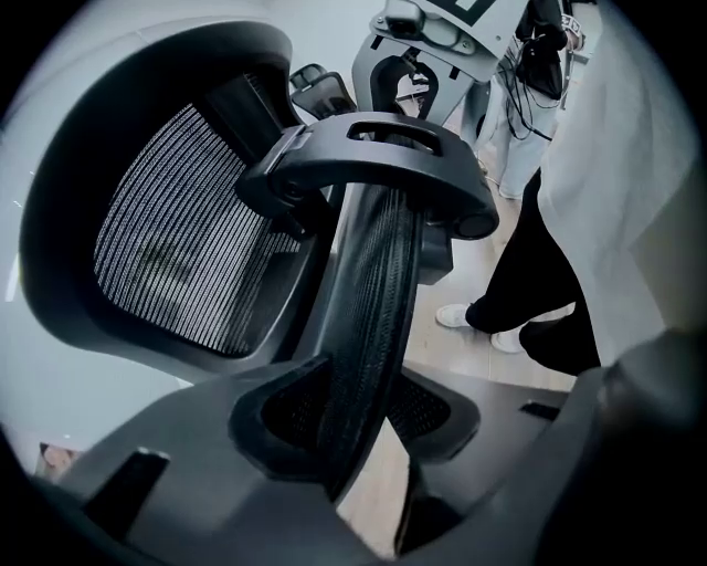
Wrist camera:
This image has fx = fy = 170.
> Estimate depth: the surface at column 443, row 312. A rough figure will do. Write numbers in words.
Seventy-six centimetres.
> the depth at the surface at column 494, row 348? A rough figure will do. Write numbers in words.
Sixty centimetres.
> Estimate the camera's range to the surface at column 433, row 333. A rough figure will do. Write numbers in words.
Seventy-five centimetres.
